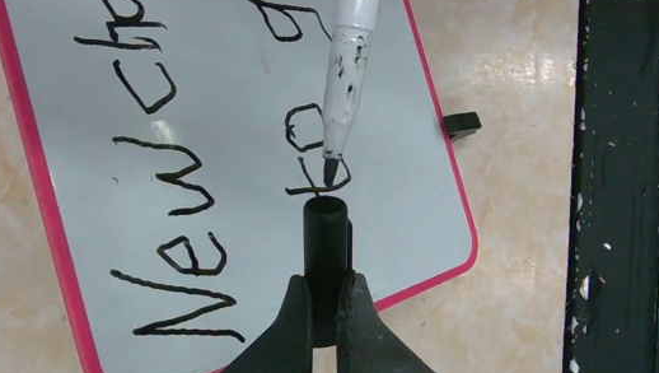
Query: Pixel (471, 247) from pixel (321, 283), distance? Measure in millimetres. Tell me briefly.
Result: Best guess: 276 mm.
Query: What depth would a depth sensor at the camera report for pixel (321, 283)? Measure in millimetres. Tell me briefly.
Result: The camera is 133 mm from pixel (321, 283).
Query: Please tell me whether pixel (65, 8) or pixel (426, 7) is farther from the camera. Tell me briefly.
Result: Looks like pixel (426, 7).
Query: How far is pixel (325, 74) from where the picture was taken? Measure in millimetres. Tell me briefly.
Result: About 337 mm from the camera.
Query: Please identify which of pixel (534, 43) and pixel (33, 35) is nearest the camera. Tell me briefly.
Result: That would be pixel (33, 35).
Query: What's the depth to pixel (471, 247)? Measure in millimetres. Tell me briefly.
Result: I'd say 389 mm.
Query: Distance, pixel (534, 43) to pixel (33, 35)? Measure in millimetres. Tell me briefly.
Result: ~352 mm
